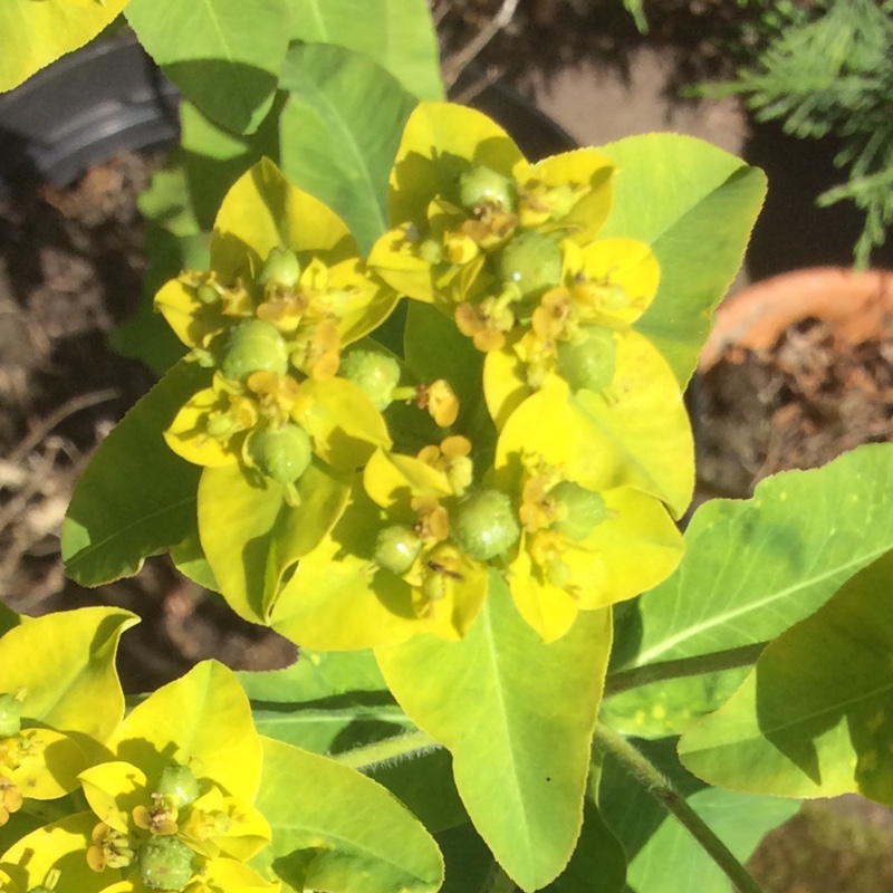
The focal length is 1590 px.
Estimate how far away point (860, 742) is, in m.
0.115
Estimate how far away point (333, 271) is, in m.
0.112
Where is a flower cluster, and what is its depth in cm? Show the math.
Location: (490, 426)
Edges: (211, 265), (680, 544)
Apparent size = √((680 - 211)² + (544 - 265)²) = 546 px
True size ≈ 3.8 cm
Depth = focal length · true size / apparent size = 1590 · 3.8 / 546 = 11.1 cm
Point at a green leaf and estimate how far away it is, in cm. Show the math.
Location: (684, 231)
Edges: (678, 135), (687, 381)
Apparent size = √((687 - 678)² + (381 - 135)²) = 246 px
True size ≈ 2.0 cm
Depth = focal length · true size / apparent size = 1590 · 2.0 / 246 = 12.9 cm
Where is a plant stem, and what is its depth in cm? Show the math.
Location: (683, 668)
Edges: (605, 684), (767, 643)
Apparent size = √((767 - 605)² + (684 - 643)²) = 167 px
True size ≈ 1.3 cm
Depth = focal length · true size / apparent size = 1590 · 1.3 / 167 = 12.4 cm
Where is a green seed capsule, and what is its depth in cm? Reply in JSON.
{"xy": [253, 349], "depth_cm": 10.8}
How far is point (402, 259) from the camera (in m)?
0.111
